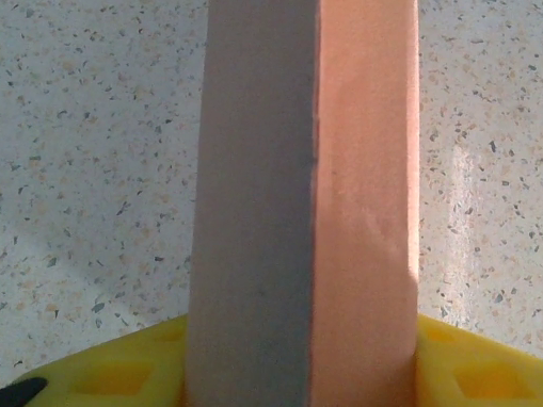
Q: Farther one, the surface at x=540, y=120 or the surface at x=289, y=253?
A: the surface at x=540, y=120
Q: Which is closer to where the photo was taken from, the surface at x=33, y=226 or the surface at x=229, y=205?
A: the surface at x=229, y=205
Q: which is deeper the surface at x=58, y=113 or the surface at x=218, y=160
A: the surface at x=58, y=113
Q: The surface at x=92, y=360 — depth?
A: 0.071 m
